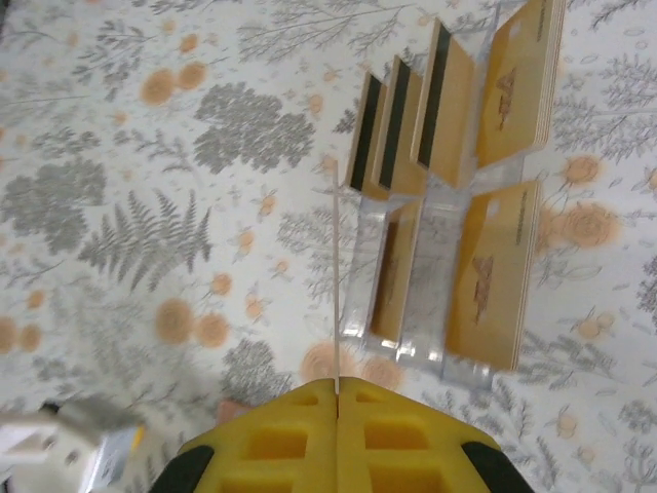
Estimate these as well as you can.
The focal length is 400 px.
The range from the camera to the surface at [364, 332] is 11.5 inches.
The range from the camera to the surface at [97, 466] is 8.5 inches.
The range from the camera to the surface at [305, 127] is 13.6 inches.
